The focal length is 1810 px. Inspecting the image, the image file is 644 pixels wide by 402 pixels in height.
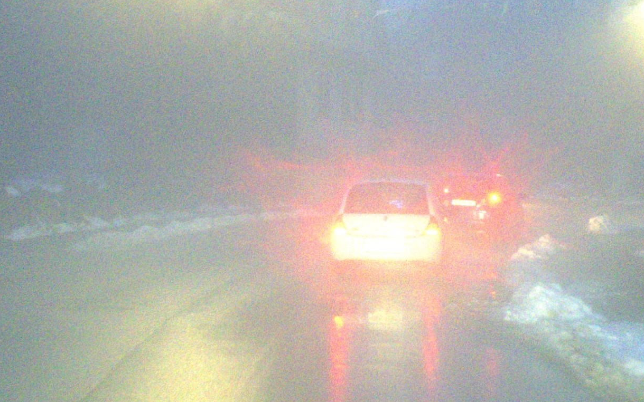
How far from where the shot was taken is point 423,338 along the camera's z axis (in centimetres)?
2434

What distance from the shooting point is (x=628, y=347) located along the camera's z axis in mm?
14752

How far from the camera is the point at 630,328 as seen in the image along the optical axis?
1659cm

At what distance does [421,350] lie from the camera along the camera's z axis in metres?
24.3

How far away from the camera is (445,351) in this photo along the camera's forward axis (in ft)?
79.7

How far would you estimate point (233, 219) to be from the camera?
218 centimetres
